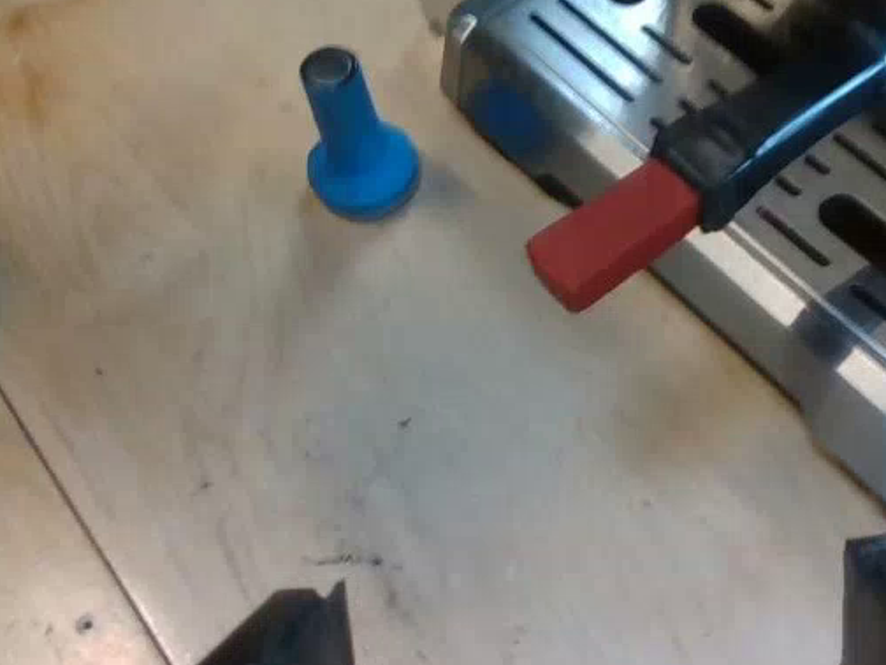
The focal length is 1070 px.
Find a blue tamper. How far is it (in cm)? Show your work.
Location: (363, 166)
Edge pixels: (300, 70), (391, 211)
Size in pixels = √((391 − 300)² + (211 − 70)²) = 168 px
Actual size ≈ 7.3 cm
Depth = focal length × actual size / size in pixels = 1070 × 7.3 / 168 = 46.5 cm
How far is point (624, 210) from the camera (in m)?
0.29
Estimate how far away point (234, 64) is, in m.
0.54
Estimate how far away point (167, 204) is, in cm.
50.1
